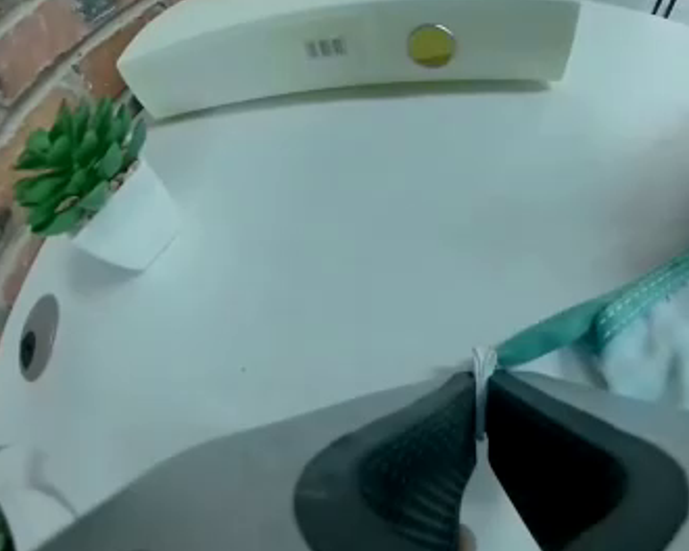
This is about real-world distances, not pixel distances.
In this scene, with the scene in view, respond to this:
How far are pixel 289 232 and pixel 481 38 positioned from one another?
0.15 metres

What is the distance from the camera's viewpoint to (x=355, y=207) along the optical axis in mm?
157

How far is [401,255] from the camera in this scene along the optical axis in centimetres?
13.8

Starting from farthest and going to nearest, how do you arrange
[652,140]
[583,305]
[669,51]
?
[669,51], [652,140], [583,305]

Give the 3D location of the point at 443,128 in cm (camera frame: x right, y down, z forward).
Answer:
(5.3, -8.5, 16.2)

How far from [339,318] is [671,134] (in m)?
0.22

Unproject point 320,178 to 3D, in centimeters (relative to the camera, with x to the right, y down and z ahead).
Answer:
(-1.5, -5.2, 17.3)

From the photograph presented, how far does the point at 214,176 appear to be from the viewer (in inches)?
7.91

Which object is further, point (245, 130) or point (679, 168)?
point (245, 130)

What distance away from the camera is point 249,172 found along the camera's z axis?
192mm

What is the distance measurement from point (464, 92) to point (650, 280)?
16.0cm

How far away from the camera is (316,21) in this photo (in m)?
0.15

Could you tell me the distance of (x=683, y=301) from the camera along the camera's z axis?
0.229 feet

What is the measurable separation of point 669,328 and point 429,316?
9.1cm

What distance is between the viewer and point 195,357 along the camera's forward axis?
0.497ft

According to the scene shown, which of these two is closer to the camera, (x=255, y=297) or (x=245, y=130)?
(x=255, y=297)

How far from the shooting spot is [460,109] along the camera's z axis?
16.5 cm

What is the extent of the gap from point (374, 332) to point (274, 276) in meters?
0.06

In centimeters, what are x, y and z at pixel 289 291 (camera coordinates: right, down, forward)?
(-2.5, 0.7, 14.9)

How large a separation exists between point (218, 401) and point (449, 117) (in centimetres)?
18.7

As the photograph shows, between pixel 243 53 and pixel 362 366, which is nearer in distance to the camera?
pixel 362 366

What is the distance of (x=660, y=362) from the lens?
2.69 inches

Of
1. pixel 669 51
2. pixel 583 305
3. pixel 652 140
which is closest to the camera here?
pixel 583 305
